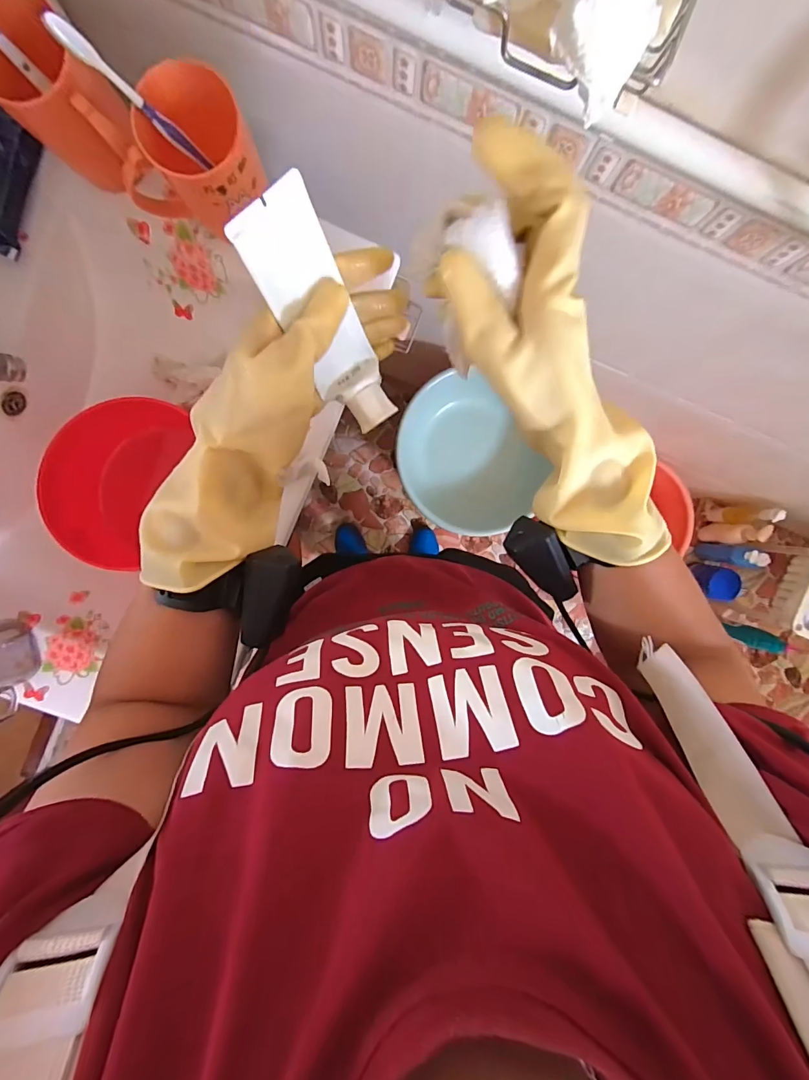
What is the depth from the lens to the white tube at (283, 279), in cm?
28.5
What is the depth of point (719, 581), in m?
1.153
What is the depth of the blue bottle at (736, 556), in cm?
116.9
